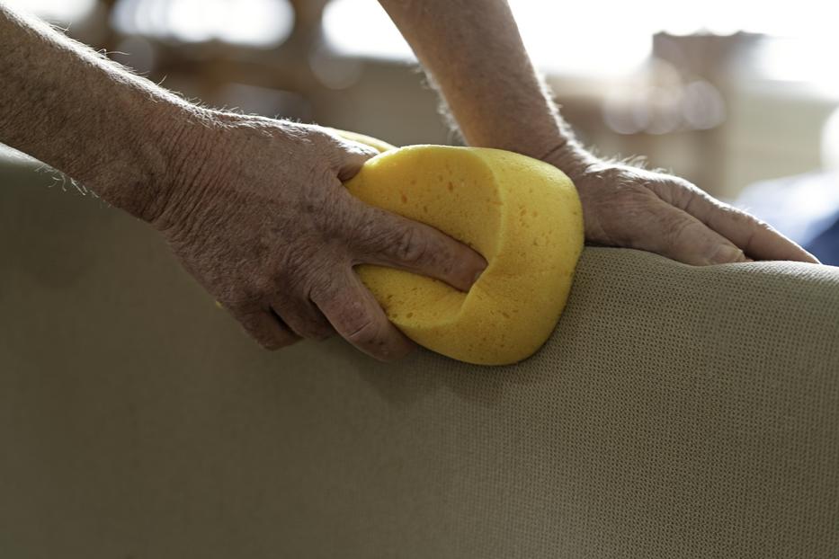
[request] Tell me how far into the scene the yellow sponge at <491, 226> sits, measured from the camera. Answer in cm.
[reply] 65.1 cm.
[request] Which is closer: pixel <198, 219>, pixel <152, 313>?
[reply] Pixel <198, 219>.
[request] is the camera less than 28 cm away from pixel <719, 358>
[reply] No.
